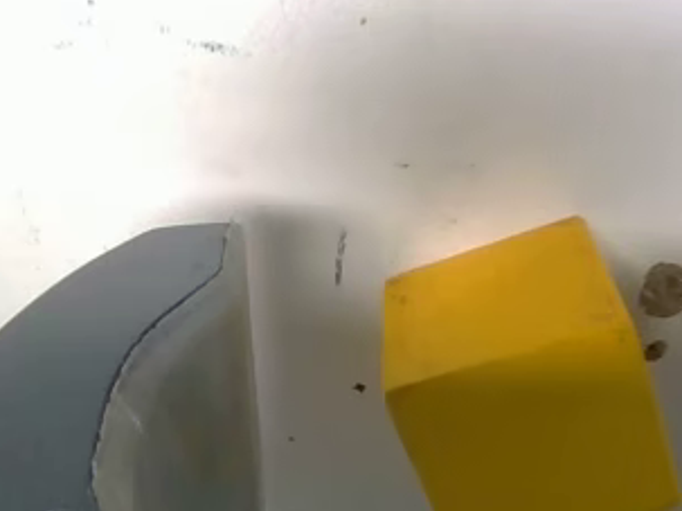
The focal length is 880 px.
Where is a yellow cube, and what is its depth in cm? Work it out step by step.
Location: (530, 383)
Endpoints: (402, 436), (643, 355)
Span in the image = sqrt((643 - 402)^2 + (436 - 355)^2) = 254 px
Physical span ≈ 4.0 cm
Distance from the camera = focal length * physical span / span in the image = 880 * 4.0 / 254 = 13.9 cm
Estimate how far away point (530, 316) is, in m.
0.147
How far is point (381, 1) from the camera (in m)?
0.152
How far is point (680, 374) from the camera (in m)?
0.179
